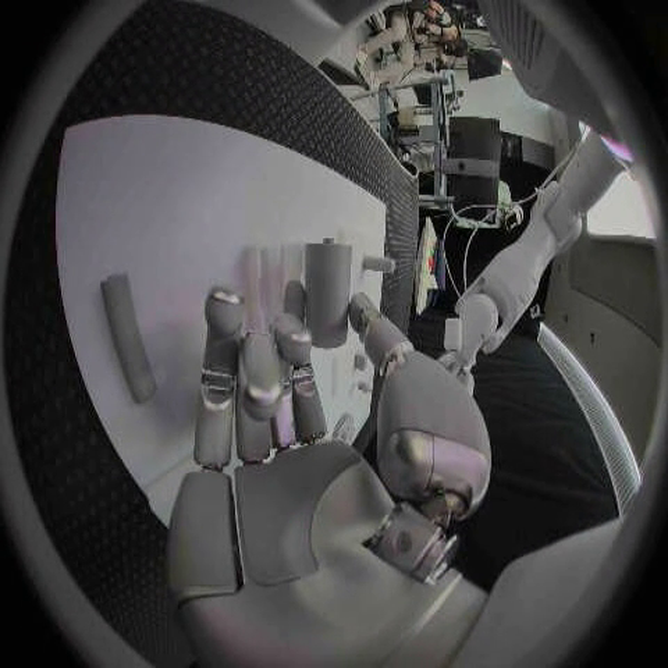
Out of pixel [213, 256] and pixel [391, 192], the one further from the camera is pixel [391, 192].
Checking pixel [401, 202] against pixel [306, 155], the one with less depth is pixel [306, 155].
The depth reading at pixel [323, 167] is 158 millimeters.
